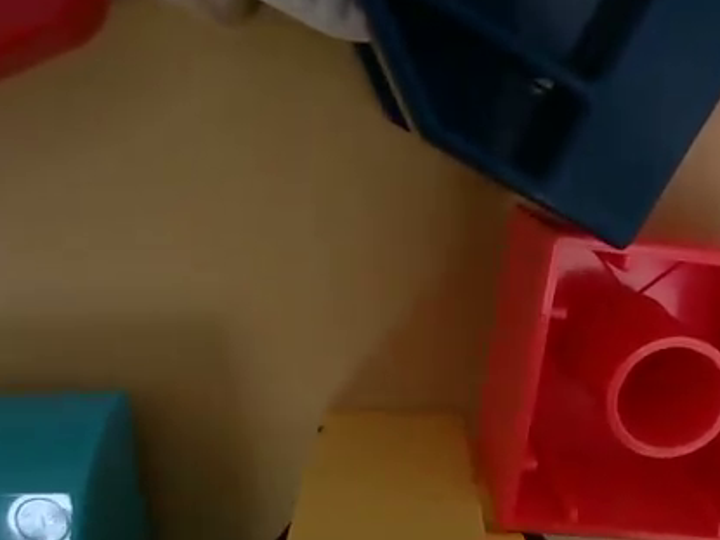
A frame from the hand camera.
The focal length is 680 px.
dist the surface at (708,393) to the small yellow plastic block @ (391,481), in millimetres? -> I get 35 millimetres.
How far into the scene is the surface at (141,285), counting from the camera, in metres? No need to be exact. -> 0.09 metres from the camera.
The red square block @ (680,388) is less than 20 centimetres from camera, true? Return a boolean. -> true
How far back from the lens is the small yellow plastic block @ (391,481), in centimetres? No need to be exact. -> Its depth is about 7 centimetres.
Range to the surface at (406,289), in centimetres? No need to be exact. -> Roughly 9 centimetres from the viewpoint.
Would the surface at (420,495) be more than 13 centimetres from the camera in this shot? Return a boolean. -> false
